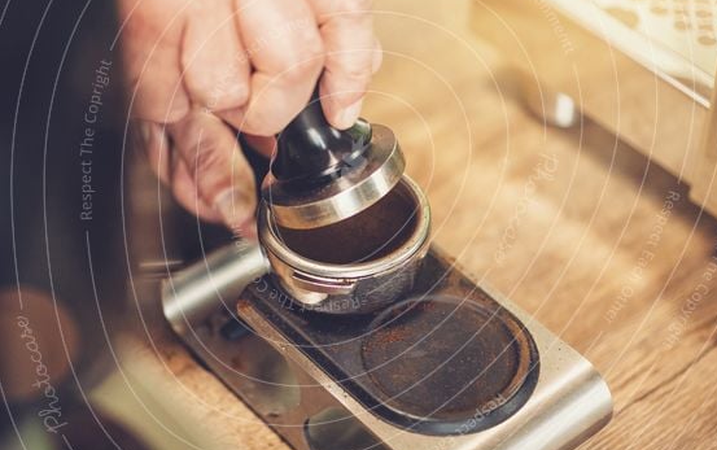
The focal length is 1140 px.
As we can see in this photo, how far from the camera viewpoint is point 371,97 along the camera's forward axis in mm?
677

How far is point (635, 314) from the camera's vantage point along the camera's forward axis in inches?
23.1

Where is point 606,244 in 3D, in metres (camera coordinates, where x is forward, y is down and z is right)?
(0.61, 0.01, 0.13)

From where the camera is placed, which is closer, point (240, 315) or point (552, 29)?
point (240, 315)

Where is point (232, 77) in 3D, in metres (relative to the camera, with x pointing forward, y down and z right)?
(0.56, -0.07, -0.06)

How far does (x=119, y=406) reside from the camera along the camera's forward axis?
0.56 metres

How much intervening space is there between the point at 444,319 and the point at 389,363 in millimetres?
32

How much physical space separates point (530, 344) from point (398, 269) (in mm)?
71

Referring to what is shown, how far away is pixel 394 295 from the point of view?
0.50 meters

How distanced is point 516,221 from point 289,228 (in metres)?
0.19

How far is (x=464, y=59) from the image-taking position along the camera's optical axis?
0.70 metres

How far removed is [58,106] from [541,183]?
266 millimetres

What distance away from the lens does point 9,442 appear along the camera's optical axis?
21.5 inches

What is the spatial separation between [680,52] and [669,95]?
2 centimetres

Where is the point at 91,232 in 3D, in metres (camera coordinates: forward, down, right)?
(0.59, 0.00, -0.14)

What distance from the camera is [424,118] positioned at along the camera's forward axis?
0.67m

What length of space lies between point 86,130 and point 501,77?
25 centimetres

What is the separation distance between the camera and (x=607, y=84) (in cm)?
62

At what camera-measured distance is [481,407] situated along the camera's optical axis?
47cm

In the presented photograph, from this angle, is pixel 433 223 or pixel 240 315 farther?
pixel 433 223
